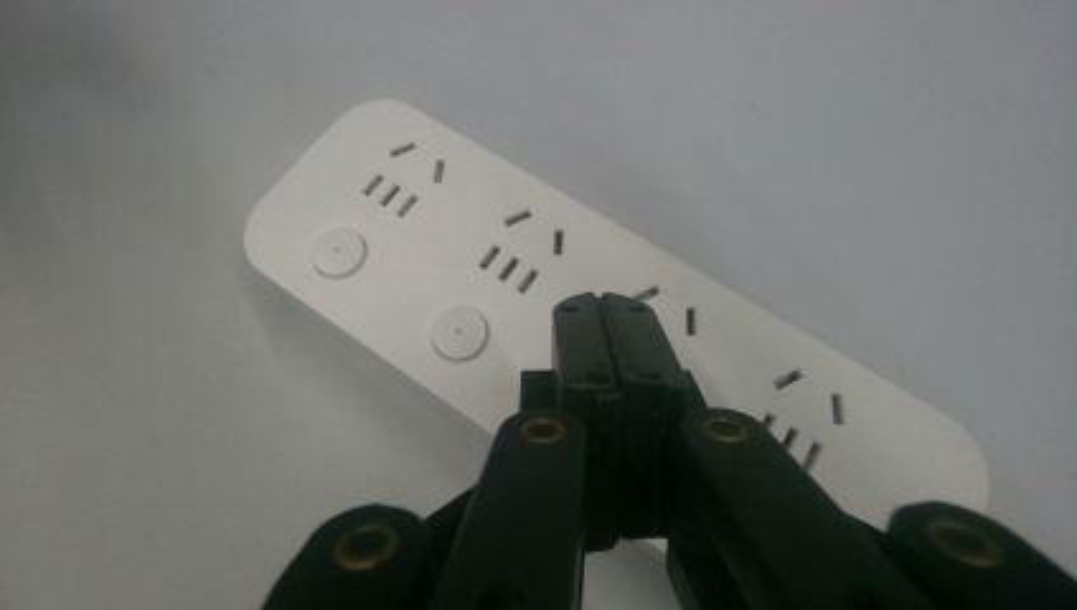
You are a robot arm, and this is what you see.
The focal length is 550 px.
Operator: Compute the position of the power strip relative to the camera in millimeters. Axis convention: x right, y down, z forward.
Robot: (-29, -16, 155)
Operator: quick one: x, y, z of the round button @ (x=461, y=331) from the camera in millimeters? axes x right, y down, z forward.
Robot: (-20, 7, 145)
